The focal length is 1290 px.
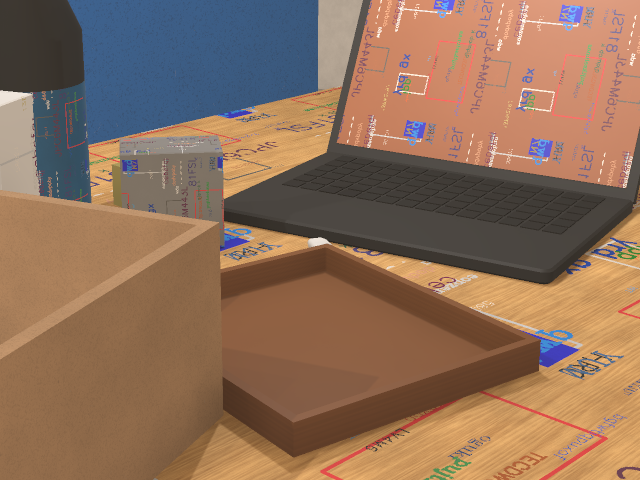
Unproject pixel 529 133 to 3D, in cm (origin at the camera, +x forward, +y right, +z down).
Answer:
(117.4, 19.1, -9.7)

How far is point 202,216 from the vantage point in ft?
3.355

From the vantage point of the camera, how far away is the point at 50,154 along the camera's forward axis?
0.905 meters

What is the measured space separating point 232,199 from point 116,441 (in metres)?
0.490

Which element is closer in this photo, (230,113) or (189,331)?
(189,331)

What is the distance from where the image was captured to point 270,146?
132.7 cm

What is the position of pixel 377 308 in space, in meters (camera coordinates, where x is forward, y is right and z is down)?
(0.908, 0.041, 0.048)

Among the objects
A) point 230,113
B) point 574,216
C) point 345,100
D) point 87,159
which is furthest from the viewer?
point 230,113

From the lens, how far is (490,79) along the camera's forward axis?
120.1 cm

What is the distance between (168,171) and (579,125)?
38.4 cm

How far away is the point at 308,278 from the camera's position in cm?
96.3

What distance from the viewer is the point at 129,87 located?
1.560m

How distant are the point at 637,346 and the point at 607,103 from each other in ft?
1.150

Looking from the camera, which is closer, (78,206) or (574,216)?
(78,206)

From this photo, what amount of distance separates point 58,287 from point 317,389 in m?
0.167

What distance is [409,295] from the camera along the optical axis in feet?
2.958

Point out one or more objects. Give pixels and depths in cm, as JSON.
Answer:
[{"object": "box", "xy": [174, 177], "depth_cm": 100.9}, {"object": "laptop", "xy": [473, 137], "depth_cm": 119.9}]

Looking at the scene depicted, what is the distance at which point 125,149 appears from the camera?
101.0 cm
